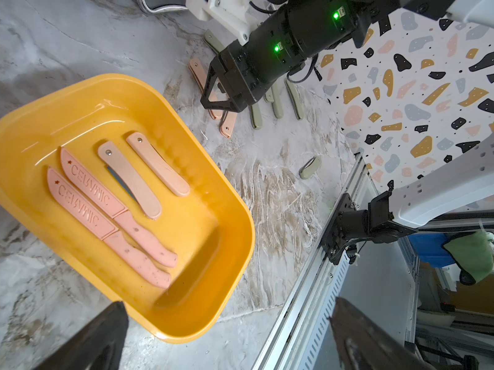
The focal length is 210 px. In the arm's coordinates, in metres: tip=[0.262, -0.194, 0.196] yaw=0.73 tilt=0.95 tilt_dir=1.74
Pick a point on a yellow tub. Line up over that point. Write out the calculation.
Yellow tub: at (108, 107)
Going straight down, the gripper lands at: (135, 279)
Gap right in the picture: about -0.055 m
Gap up in the picture: about 0.171 m
Picture right, in the arm's axes = (cos(yaw), sin(yaw)) = (cos(0.73), sin(0.73)) = (0.745, 0.667)
Picture up, in the arm's axes = (-sin(yaw), cos(yaw)) = (-0.667, 0.745)
Move = gap right * picture right + gap up * picture up = -0.055 * (0.745, 0.667) + 0.171 * (-0.667, 0.745) = (-0.155, 0.091) m
Goal = tip + move = (0.262, -0.194) + (-0.155, 0.091) = (0.107, -0.103) m
Length of the move = sqrt((-0.155)^2 + 0.091^2) = 0.180 m
Already lined up (within 0.02 m)? 0.180 >= 0.02, so no
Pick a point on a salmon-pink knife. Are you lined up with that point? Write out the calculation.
Salmon-pink knife: at (79, 175)
Going straight down, the gripper lands at: (135, 279)
Gap right in the picture: about -0.069 m
Gap up in the picture: about 0.099 m
Picture right, in the arm's axes = (cos(yaw), sin(yaw)) = (cos(0.73), sin(0.73)) = (0.745, 0.667)
Picture up, in the arm's axes = (-sin(yaw), cos(yaw)) = (-0.667, 0.745)
Move = gap right * picture right + gap up * picture up = -0.069 * (0.745, 0.667) + 0.099 * (-0.667, 0.745) = (-0.117, 0.028) m
Goal = tip + move = (0.262, -0.194) + (-0.117, 0.028) = (0.145, -0.166) m
Length of the move = sqrt((-0.117)^2 + 0.028^2) = 0.120 m
Lined up (within 0.02 m)? 0.120 >= 0.02, so no
